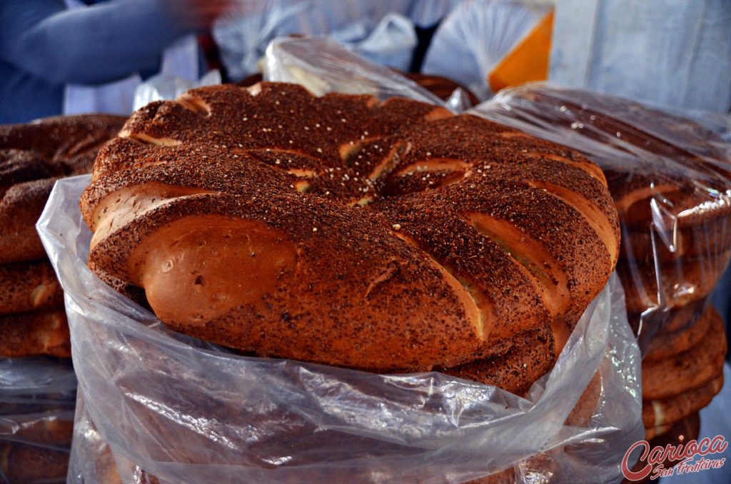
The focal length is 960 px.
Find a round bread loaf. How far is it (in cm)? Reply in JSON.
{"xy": [348, 229], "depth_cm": 65.4}
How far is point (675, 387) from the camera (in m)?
0.89
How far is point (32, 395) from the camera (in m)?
0.82
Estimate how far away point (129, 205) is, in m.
0.67
